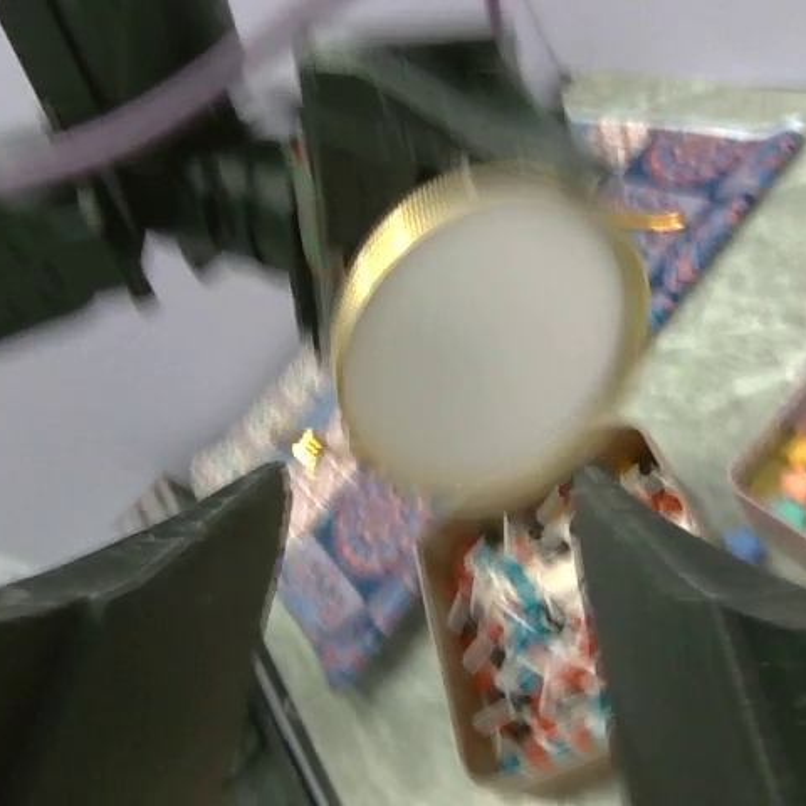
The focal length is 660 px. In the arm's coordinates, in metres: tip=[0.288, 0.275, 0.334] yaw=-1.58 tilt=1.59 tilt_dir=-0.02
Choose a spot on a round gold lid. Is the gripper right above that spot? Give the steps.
Round gold lid: pixel (491, 323)
Where the gripper would land: (753, 763)
Gap right in the picture ≈ 0.020 m (measured parallel to the ground, though from here the point appears left of the landing spot)
Gap up in the picture ≈ 0.040 m
Picture right, in the arm's axes = (cos(yaw), sin(yaw)) = (cos(-1.58), sin(-1.58)) = (-0.009, -1.000)
Picture up, in the arm's axes = (-sin(yaw), cos(yaw)) = (1.000, -0.009)
Move = gap right · picture right + gap up · picture up = 0.020 · (-0.009, -1.000) + 0.040 · (1.000, -0.009) = (0.040, -0.020) m
New position = tip + move = (0.288, 0.275) + (0.040, -0.020) = (0.328, 0.255) m
Distance to move = √(0.040² + (-0.020)²) = 0.045 m
Lined up (within 0.02 m)? 0.045 ≥ 0.02, so no
